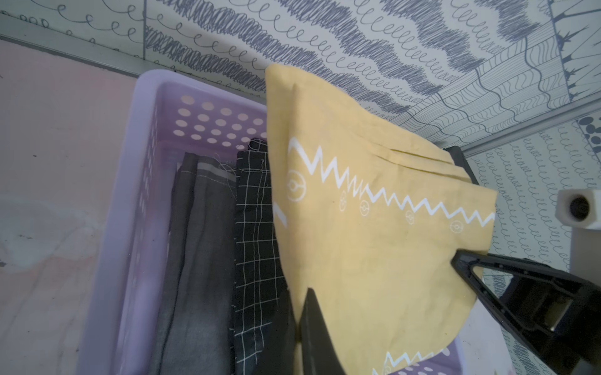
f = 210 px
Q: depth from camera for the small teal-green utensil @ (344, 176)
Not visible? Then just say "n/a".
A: n/a
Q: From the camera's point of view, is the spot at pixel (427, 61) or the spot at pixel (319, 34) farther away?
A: As for the spot at pixel (319, 34) and the spot at pixel (427, 61), the farther away is the spot at pixel (427, 61).
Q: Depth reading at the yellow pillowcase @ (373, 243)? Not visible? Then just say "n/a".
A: The camera is separated from the yellow pillowcase @ (373, 243) by 6.3in.
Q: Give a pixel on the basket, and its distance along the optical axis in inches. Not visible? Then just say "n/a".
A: (136, 195), 4.5in
